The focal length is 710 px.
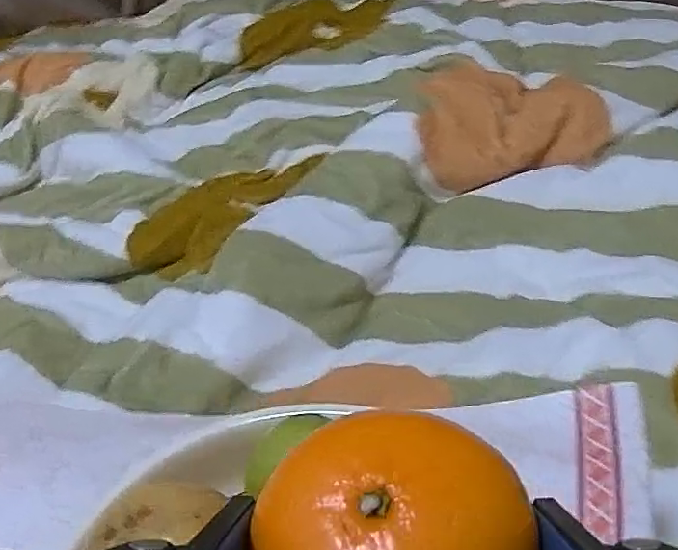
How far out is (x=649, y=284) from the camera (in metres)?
0.586

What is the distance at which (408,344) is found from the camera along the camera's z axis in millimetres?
597

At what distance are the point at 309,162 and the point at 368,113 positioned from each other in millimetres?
106

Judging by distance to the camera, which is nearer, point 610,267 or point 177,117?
point 610,267

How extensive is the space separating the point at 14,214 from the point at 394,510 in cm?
83.1

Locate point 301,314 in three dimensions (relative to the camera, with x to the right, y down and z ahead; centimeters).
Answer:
(-3.2, 3.3, 60.5)

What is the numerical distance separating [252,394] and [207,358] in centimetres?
4.6

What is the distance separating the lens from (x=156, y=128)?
0.940 meters

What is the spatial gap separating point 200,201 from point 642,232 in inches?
17.70

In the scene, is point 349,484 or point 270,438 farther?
point 270,438

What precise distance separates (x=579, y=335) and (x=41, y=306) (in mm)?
531

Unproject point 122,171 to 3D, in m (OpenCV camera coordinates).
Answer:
(-0.259, -0.126, 0.833)

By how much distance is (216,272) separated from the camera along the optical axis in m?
0.628

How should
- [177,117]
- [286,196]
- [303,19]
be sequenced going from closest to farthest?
1. [286,196]
2. [177,117]
3. [303,19]

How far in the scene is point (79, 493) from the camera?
31.4 cm

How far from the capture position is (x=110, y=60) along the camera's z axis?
3.517 feet

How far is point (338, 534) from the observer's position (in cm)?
11.0

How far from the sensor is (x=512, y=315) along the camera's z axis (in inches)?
23.45

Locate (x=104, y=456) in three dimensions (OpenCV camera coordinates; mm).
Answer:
(-117, 87, 334)

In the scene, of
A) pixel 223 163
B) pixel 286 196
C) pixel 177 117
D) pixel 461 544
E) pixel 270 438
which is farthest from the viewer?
pixel 177 117

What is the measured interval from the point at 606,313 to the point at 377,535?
0.491 m

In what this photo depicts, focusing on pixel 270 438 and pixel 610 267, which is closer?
pixel 270 438

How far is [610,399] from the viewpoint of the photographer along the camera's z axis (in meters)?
0.305
